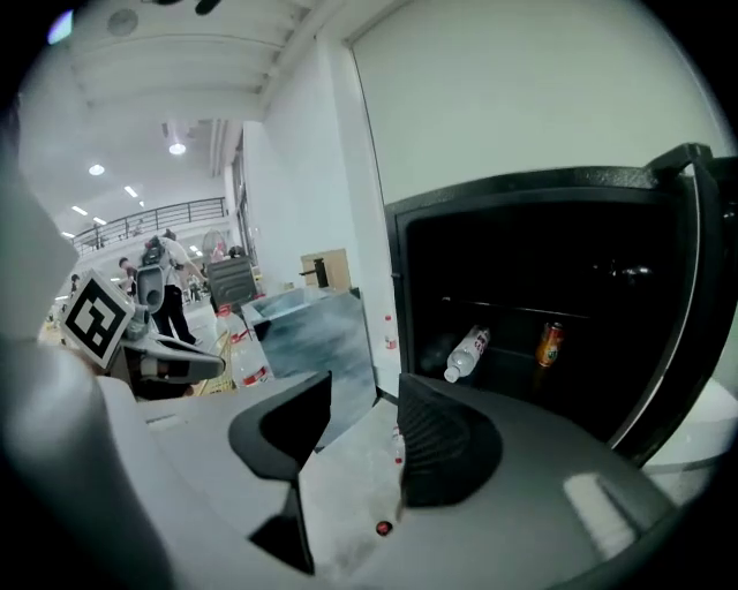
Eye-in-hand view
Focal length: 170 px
Along the camera's viewing axis, the spot at (x=358, y=270) is 87.4 cm out.
Taking depth into account, the spot at (x=400, y=205) and the spot at (x=318, y=350) are 74.5 cm apart.
From the lens, the spot at (x=318, y=350) is about 78.9 cm away.
The estimated depth of the spot at (x=400, y=205) from the camera is 22.6 cm.
As far as I can tell, the spot at (x=483, y=165) is 50.4 cm from the camera.
For the spot at (x=364, y=209) versus the spot at (x=430, y=210), the deeper object is the spot at (x=364, y=209).
Between the spot at (x=483, y=165) and the spot at (x=364, y=209), the distance is 56.1 cm.
Straight-line distance, the spot at (x=358, y=270) to the spot at (x=430, y=210): 68.6 cm.
